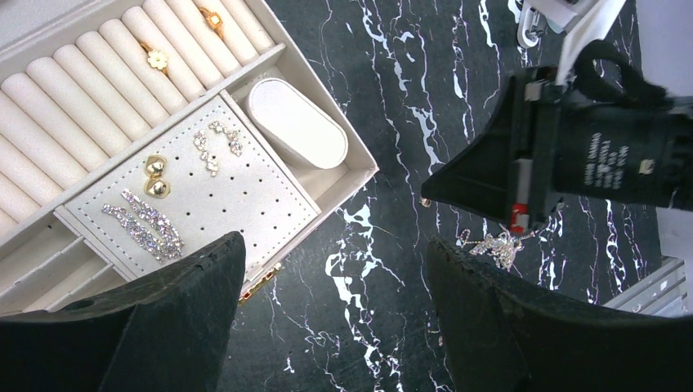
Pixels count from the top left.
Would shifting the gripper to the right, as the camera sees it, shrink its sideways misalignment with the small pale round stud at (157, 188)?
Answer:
no
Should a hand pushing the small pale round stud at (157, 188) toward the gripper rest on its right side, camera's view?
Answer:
no
